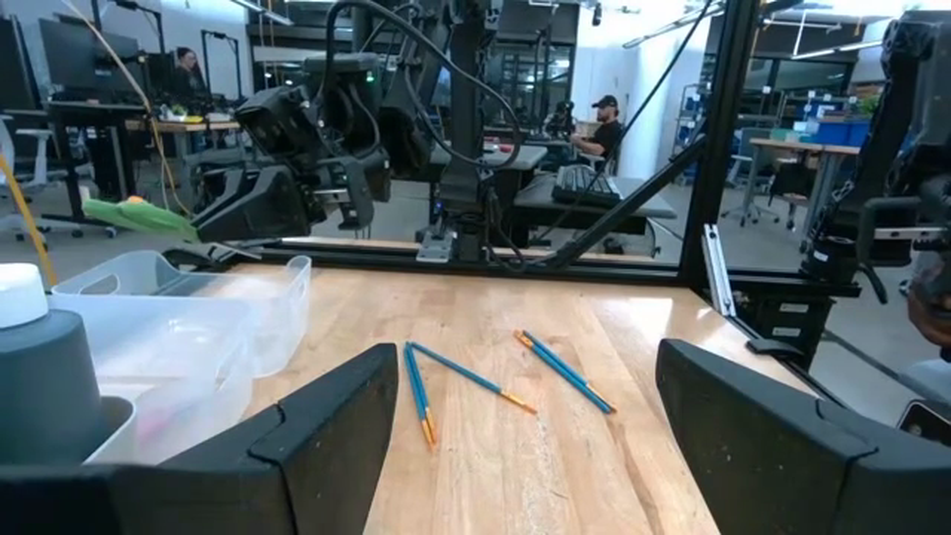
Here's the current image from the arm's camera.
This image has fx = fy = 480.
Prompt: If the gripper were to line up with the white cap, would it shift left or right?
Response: left

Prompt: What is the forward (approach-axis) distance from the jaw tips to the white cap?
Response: about 0.099 m

